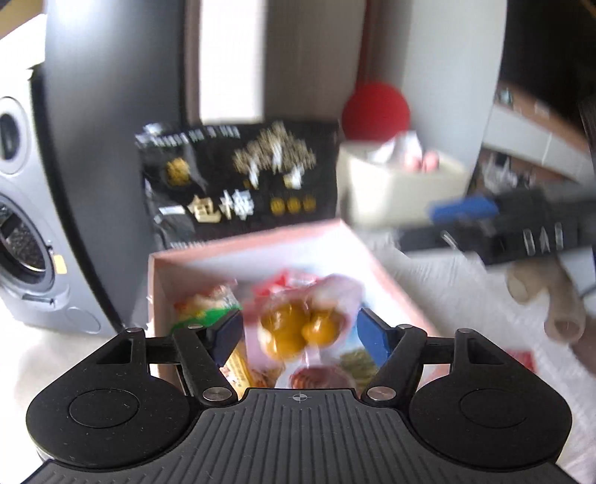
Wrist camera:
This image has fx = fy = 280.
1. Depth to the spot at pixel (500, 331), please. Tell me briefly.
Approximately 26.2 cm.
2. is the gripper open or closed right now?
partly open
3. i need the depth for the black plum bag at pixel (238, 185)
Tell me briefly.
Somewhere near 31.4 cm.
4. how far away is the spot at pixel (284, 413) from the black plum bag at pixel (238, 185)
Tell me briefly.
28.9 cm or so.
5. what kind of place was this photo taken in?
it looks like a room in a home, with a front-loading washer off to the left.
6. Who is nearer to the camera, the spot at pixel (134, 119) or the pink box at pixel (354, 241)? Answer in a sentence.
The nearer one is the pink box at pixel (354, 241).
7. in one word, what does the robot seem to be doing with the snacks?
sorting
